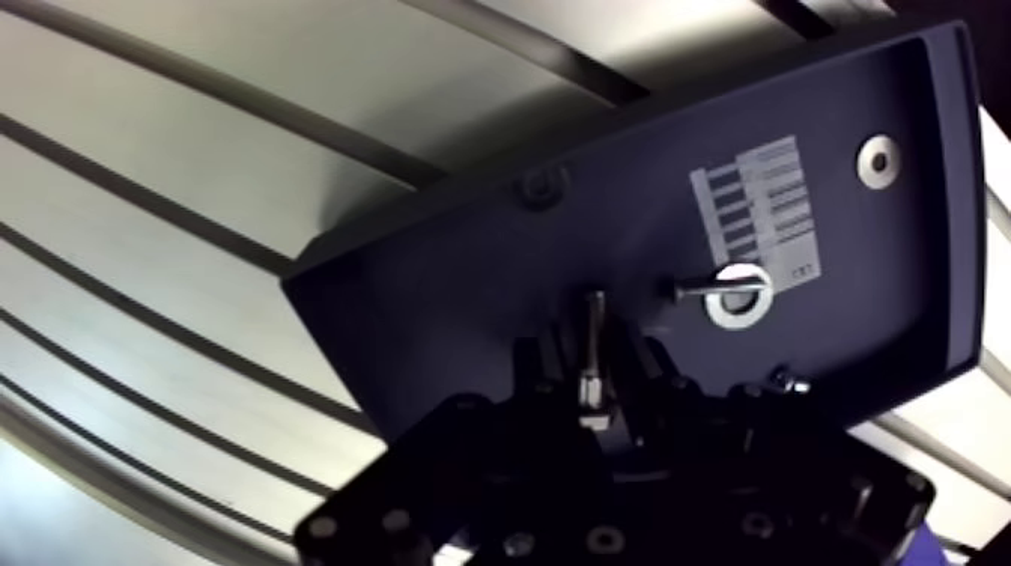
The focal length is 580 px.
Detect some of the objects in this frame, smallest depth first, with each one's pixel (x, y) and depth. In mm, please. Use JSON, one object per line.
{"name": "silver metal washer", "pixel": [877, 160], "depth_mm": 150}
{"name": "silver metal washer", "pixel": [715, 304], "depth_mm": 175}
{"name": "dark blue plastic tray", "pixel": [422, 300], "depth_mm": 184}

